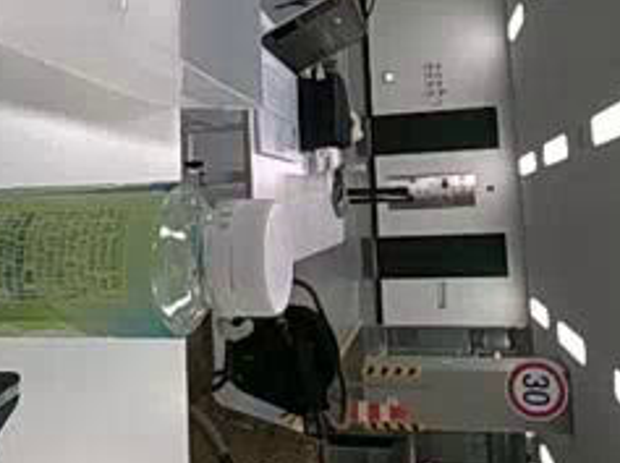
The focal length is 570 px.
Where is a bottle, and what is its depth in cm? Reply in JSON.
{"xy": [113, 260], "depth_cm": 17.5}
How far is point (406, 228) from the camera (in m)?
7.142
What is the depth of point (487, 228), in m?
6.995
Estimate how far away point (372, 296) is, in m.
7.244
